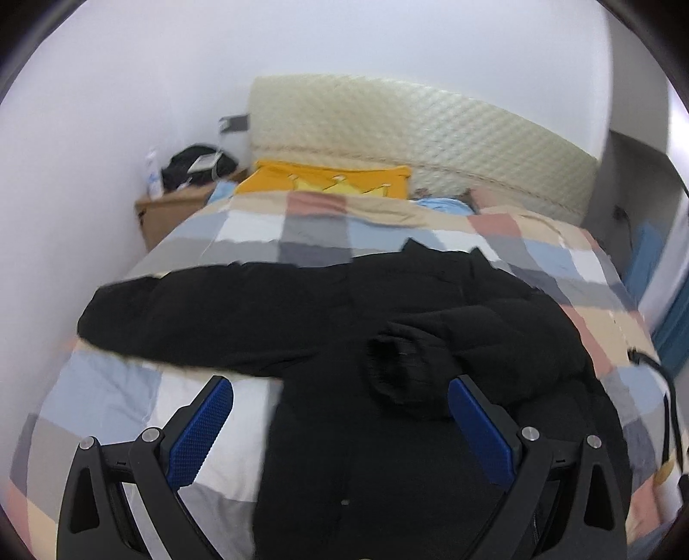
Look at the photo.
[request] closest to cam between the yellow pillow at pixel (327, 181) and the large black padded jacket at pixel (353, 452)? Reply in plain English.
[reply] Between the large black padded jacket at pixel (353, 452) and the yellow pillow at pixel (327, 181), the nearer to the camera turns out to be the large black padded jacket.
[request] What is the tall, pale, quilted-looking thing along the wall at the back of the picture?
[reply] A padded headboard
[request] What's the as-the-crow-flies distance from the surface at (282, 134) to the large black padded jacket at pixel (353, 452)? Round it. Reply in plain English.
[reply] The distance separating the surface at (282, 134) and the large black padded jacket at pixel (353, 452) is roughly 114 cm.
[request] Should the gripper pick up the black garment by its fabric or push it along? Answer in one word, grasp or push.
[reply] Grasp
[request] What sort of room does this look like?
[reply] It looks like a bedroom with white walls.
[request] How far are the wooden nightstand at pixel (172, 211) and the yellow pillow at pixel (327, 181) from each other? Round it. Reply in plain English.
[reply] A straight line from the wooden nightstand at pixel (172, 211) to the yellow pillow at pixel (327, 181) would be 65 cm long.
